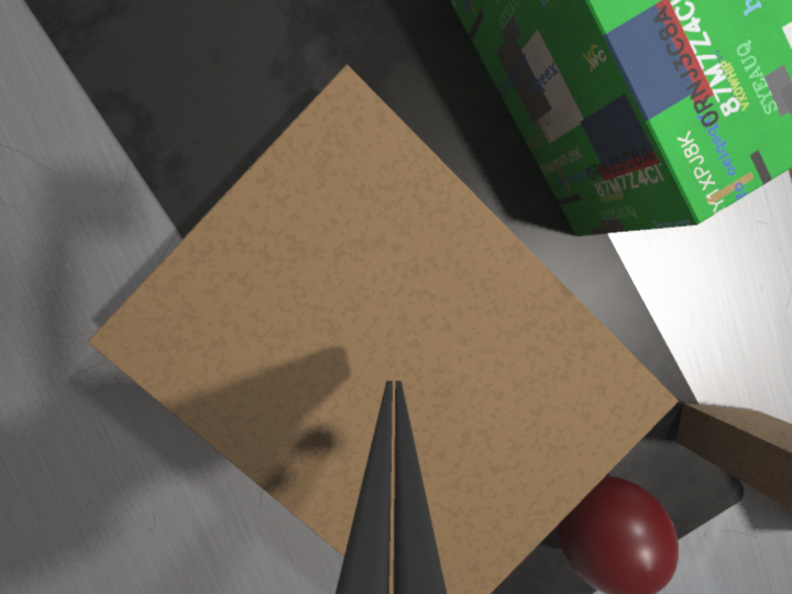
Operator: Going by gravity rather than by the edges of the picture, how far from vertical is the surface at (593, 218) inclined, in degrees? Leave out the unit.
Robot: 0
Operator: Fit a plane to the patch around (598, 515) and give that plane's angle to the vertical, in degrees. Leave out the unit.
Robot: 26
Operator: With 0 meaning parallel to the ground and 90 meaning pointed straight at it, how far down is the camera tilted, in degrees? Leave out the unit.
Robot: 83
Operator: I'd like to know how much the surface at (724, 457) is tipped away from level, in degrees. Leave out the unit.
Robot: 90
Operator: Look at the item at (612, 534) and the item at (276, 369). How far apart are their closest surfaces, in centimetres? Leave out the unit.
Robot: 1.0
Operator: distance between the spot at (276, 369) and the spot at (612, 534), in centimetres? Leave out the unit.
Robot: 18.7
